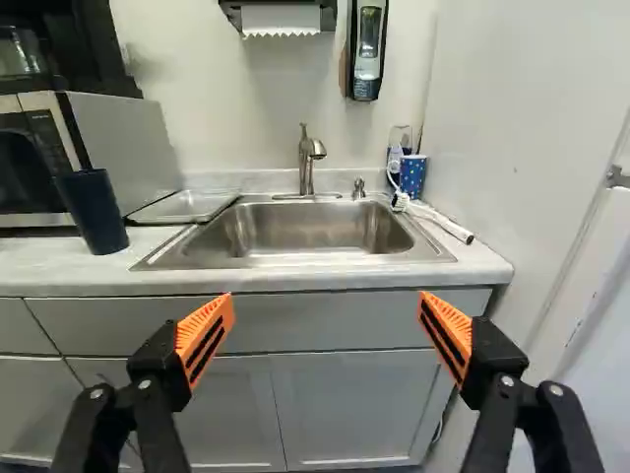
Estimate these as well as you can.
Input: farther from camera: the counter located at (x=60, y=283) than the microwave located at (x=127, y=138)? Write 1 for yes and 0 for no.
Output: 0
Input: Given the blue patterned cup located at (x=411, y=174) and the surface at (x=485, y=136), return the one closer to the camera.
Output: The surface at (x=485, y=136).
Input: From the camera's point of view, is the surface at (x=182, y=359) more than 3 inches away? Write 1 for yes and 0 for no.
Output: 1
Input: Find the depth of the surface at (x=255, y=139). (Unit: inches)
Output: 34.9 inches.
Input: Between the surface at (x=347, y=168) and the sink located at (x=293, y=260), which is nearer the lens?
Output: The sink located at (x=293, y=260).
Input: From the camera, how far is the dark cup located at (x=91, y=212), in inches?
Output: 18.2 inches.
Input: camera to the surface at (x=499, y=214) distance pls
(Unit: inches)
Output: 18.4 inches.
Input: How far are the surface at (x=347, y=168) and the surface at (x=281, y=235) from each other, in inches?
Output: 14.4 inches.
